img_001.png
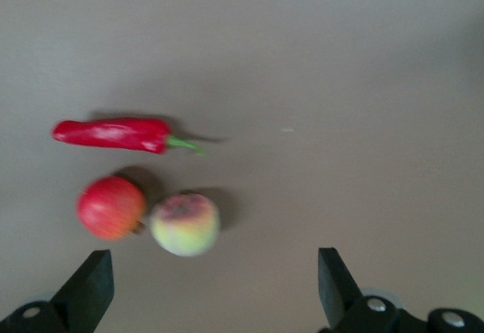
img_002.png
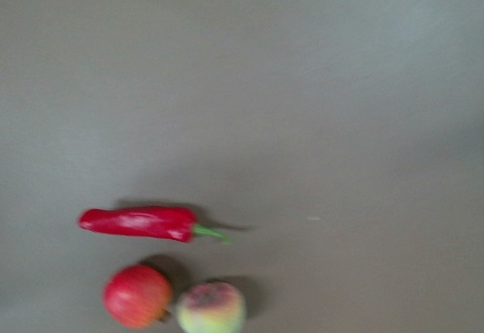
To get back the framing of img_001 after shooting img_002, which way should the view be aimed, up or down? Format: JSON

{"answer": "down"}

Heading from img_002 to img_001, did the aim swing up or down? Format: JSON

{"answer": "down"}

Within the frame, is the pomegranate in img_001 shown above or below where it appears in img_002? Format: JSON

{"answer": "above"}

